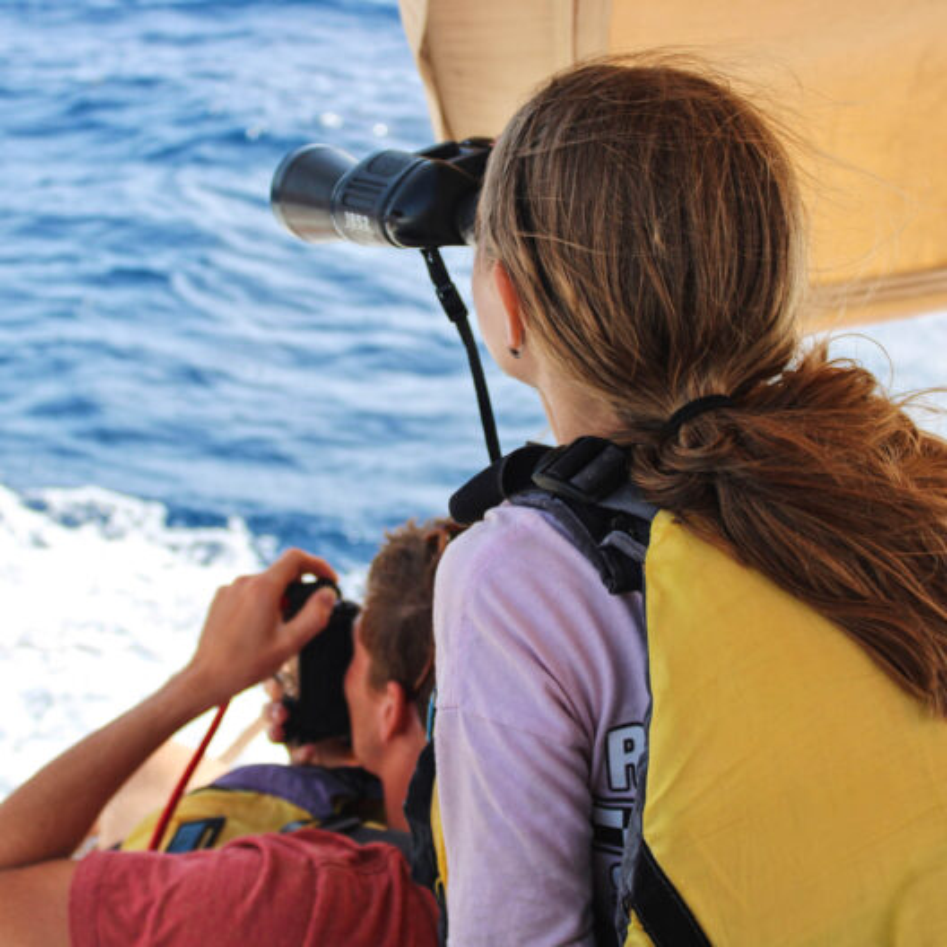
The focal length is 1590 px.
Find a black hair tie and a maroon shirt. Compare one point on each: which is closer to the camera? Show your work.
Black hair tie: pixel (695, 411), depth ≈ 113.2 cm
Maroon shirt: pixel (253, 897), depth ≈ 137.3 cm
Depths: 113.2 < 137.3
Closer to the camera: black hair tie
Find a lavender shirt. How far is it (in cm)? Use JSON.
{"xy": [535, 734], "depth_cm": 107.9}
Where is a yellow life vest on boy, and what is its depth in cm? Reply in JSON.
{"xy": [269, 807], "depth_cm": 167.8}
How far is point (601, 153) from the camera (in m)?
1.126
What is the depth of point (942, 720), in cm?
101.7
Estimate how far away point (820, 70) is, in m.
1.845
